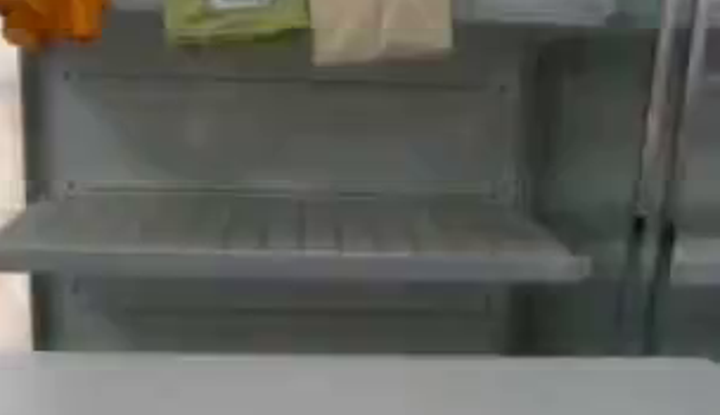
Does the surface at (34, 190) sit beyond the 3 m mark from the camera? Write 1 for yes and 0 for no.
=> 0
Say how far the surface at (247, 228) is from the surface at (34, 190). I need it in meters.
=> approx. 0.47 m
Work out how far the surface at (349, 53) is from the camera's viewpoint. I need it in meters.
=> approx. 1.06 m
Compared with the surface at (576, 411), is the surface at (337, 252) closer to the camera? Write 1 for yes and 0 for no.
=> 0
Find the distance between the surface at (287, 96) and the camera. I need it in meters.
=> approx. 1.44 m
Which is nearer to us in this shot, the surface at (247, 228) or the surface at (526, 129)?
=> the surface at (247, 228)
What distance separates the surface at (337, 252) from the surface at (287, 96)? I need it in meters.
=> approx. 0.43 m
